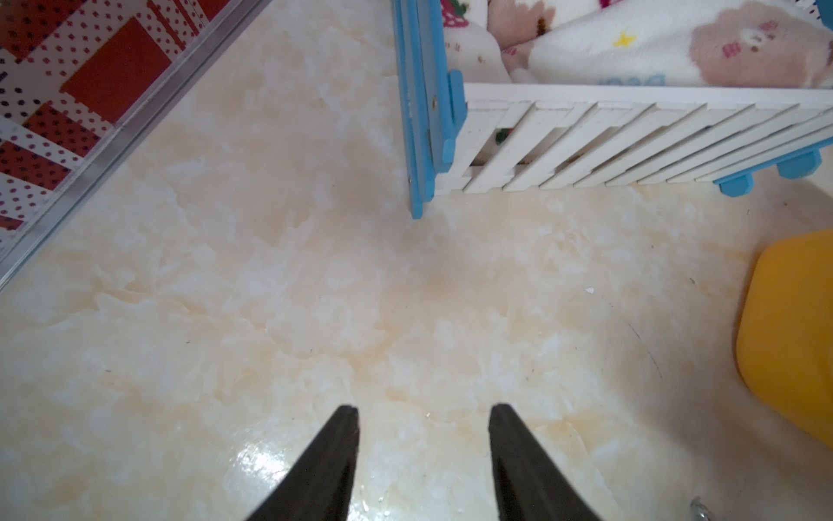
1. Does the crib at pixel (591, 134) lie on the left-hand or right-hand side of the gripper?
Right
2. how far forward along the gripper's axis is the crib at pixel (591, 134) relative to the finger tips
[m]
0.105 m
